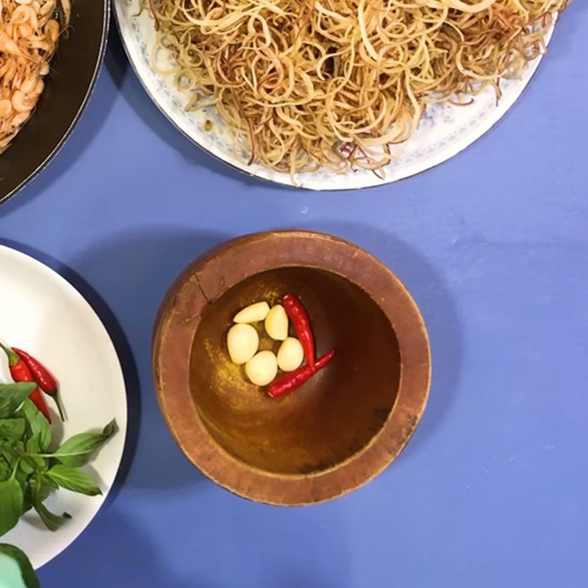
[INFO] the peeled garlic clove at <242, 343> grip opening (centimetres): 2.2
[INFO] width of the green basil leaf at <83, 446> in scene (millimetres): 18
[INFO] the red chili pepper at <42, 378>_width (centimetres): 1.2
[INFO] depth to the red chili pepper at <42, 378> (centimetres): 78.0
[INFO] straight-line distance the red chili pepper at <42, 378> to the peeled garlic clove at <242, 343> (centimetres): 14.1
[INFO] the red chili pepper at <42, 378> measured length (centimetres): 6.1
